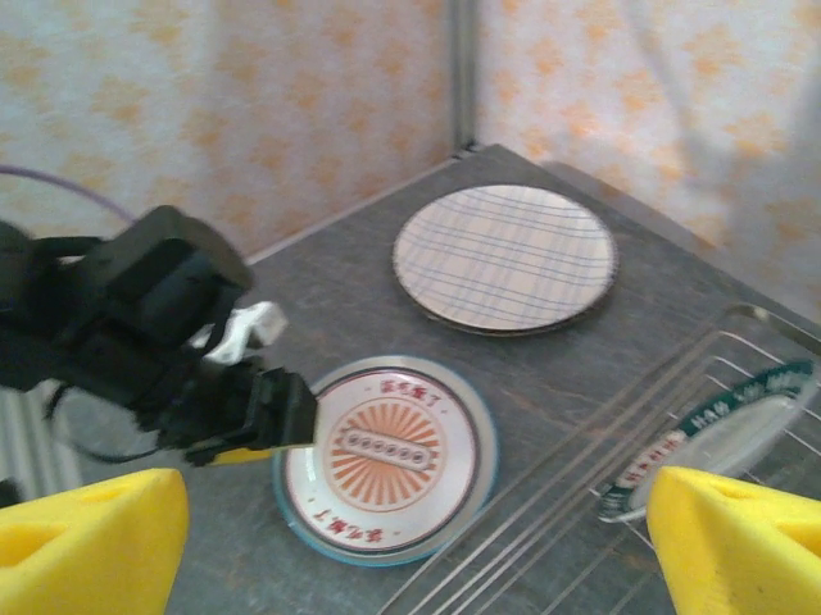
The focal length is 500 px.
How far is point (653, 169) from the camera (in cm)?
61.1
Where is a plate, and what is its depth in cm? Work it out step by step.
Pixel: (398, 473)
Edge pixels: (334, 558), (443, 368)
Size in pixels = √((443 - 334)² + (558 - 368)²) = 219 px
Actual size ≈ 19.7 cm
Depth = focal length · actual size / size in pixels = 500 · 19.7 / 219 = 45.0 cm
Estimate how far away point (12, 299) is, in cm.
23.0
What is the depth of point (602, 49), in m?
0.589
